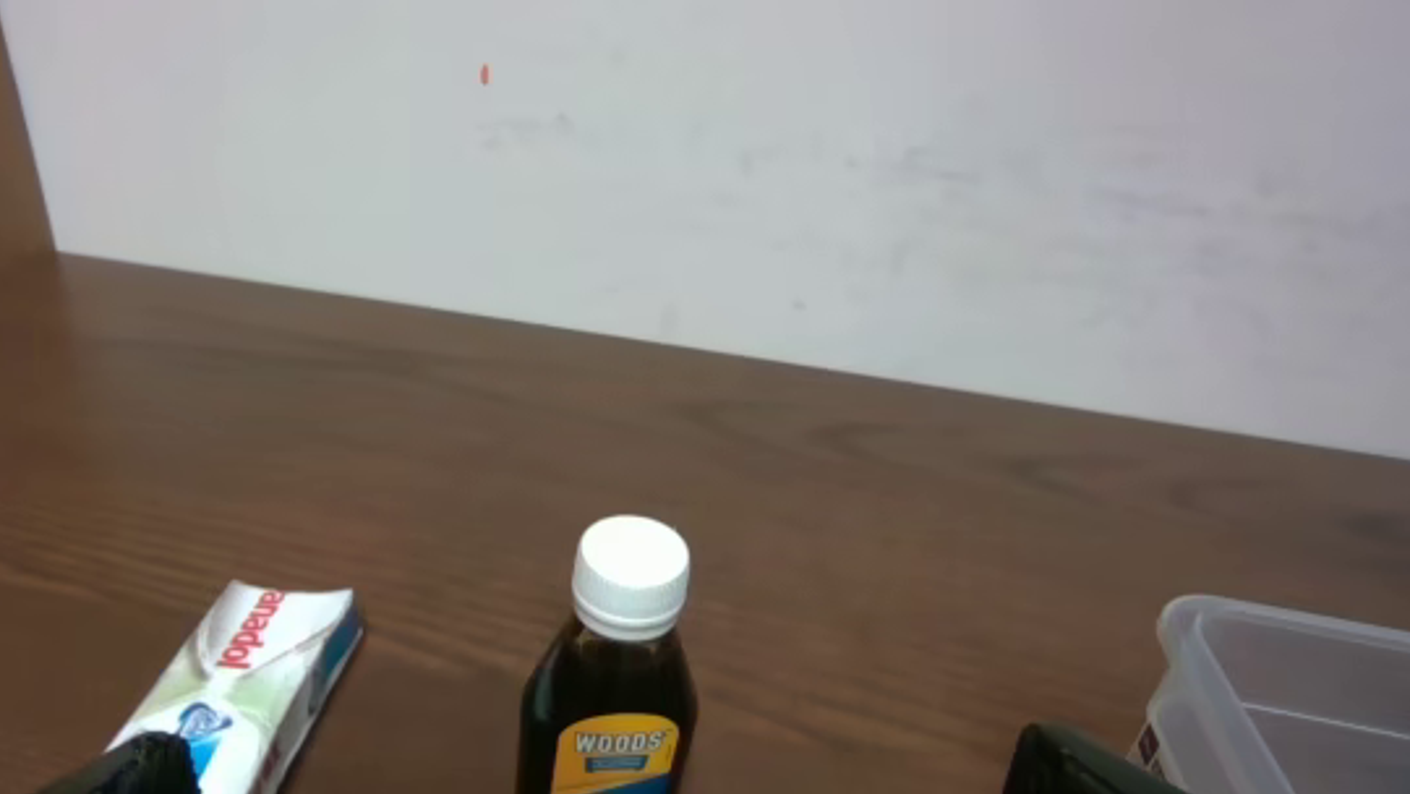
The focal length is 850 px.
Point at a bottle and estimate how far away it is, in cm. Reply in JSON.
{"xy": [612, 703], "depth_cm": 23.1}
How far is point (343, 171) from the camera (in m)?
0.590
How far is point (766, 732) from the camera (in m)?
0.317
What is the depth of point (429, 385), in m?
0.527
